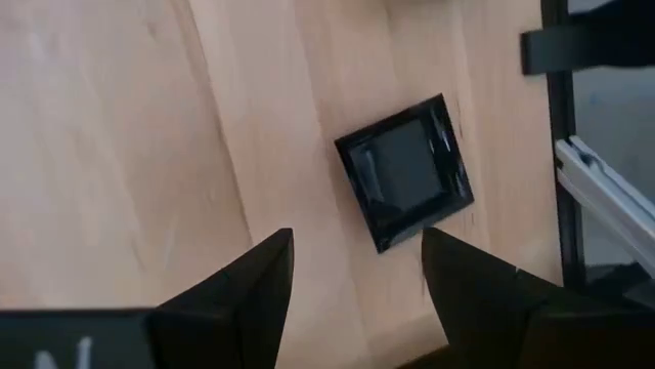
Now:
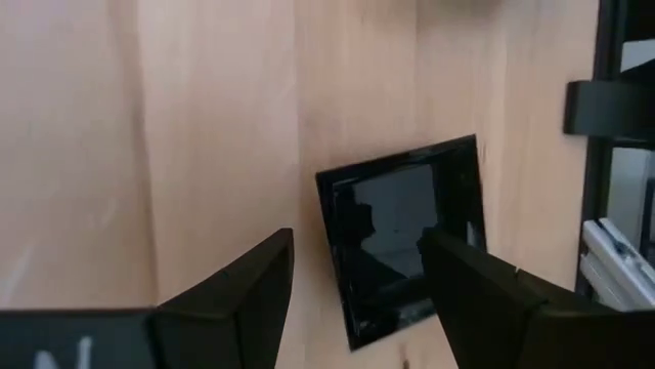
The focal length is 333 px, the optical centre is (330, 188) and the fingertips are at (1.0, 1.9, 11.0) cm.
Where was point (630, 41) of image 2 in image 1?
out of view
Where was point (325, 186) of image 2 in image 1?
[343, 148]
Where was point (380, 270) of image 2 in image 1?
[393, 210]
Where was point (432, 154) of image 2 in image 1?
[414, 113]
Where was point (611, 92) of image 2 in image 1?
[559, 35]
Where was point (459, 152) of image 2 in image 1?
[433, 108]
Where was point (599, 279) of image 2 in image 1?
[572, 186]
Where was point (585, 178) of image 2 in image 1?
[550, 108]
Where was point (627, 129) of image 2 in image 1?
[581, 61]
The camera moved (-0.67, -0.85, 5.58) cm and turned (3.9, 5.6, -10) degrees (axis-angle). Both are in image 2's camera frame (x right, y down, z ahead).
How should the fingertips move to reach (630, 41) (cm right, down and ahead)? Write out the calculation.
In image 1: out of view, so can't triangulate
Depth by eye ~ 16.6 cm
Right of the camera ~ 15.2 cm
Down from the camera ~ -7.4 cm
From the fingertips = (right, down, depth) - fingertips = (15.2, -7.4, 16.6) - (1.0, 1.9, 11.0) = (14.2, -9.3, 5.6) cm
Between the fingers? no
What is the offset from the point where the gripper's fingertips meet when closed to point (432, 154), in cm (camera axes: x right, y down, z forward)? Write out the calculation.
In image 1: (414, 113)
Lens distortion: small
Corrected for the turn = (414, 113) rotated by (-3.9, -5.6, 10) degrees = (389, 150)
Shift in x = 389 - 432 = -43 px
Pixels from centre = 389 - 330 = 59 px
Depth = (focal length * move right - pixels from centre * move ahead) / shift = (333 * (-0.67) - 59 * 5.58) / (-43) = (-223.11 - 329.22) / (-43) = -552.33 / (-43) = 12.8 cm
Right of the camera = (x - centre x) * depth / focal length = (432 - 330) * 12.8 / 333 = 3.9 cm
Down from the camera = (y - centre y) * depth / focal length = (154 - 188) * 12.8 / 333 = -1.3 cm
From the fingertips = (right, down, depth) - fingertips = (3.9, -1.3, 12.8) - (1.0, 1.9, 11.0) = (2.9, -3.2, 1.8) cm
Between the fingers? no
